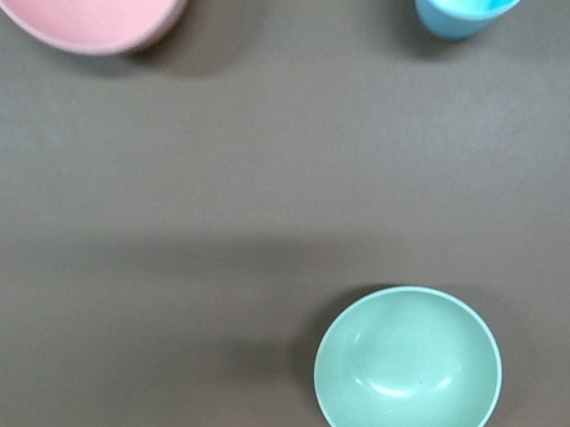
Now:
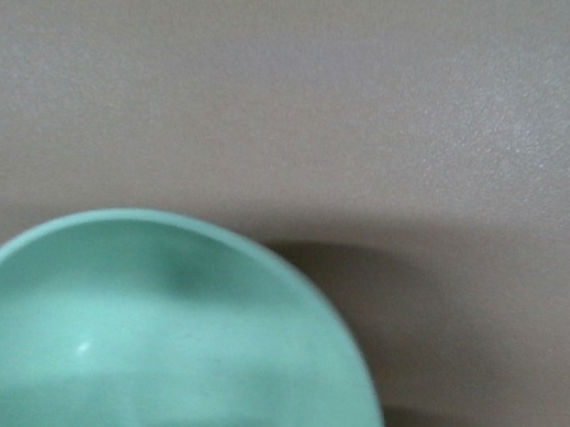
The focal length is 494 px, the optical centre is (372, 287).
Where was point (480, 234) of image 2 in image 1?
[509, 275]
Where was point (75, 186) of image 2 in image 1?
[323, 274]
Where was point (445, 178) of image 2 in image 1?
[492, 253]
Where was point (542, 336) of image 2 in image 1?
[540, 315]
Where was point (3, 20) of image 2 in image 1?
[287, 205]
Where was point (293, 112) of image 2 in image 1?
[424, 232]
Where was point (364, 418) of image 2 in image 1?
[477, 358]
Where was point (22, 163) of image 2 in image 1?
[296, 267]
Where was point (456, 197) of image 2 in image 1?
[497, 261]
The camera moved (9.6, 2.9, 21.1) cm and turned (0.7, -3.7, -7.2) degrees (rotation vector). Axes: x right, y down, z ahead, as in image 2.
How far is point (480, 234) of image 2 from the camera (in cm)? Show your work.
Match in image 1: (509, 275)
Lens distortion: small
Corrected for the turn = (509, 275) rotated by (-0.7, 3.7, 7.2) degrees = (544, 300)
Disparity in y = 300 - 234 = 66 px
Pixels from centre = 300 - 287 = 13 px
Depth = (focal length * move down - pixels from centre * move ahead) / disparity = (494 * 2.9 - 13 * 21.1) / 66 = (1432.6 - 274.3) / 66 = 1158.3 / 66 = 17.6 cm
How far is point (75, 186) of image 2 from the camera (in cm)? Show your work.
Match in image 1: (323, 274)
Lens distortion: small
Corrected for the turn = (323, 274) rotated by (-0.7, 3.7, 7.2) degrees = (357, 276)
Disparity in x = 357 - 75 = 282 px
Pixels from centre = 357 - 372 = -15 px
Depth = (focal length * move right - pixels from centre * move ahead) / disparity = (494 * 9.6 - (-15) * 21.1) / 282 = (4742.4 - (-316.5)) / 282 = 5058.9 / 282 = 17.9 cm
